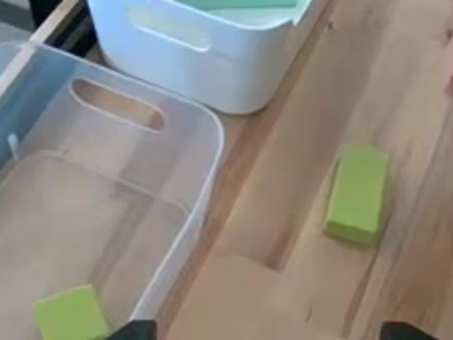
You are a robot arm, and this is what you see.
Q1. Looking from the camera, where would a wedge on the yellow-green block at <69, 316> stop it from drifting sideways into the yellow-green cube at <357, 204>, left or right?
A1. right

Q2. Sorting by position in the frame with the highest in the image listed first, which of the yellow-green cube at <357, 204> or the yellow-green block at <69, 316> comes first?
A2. the yellow-green cube

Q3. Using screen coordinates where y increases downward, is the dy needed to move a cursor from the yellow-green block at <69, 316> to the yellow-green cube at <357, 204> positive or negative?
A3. negative

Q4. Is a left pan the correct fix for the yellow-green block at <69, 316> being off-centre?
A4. yes

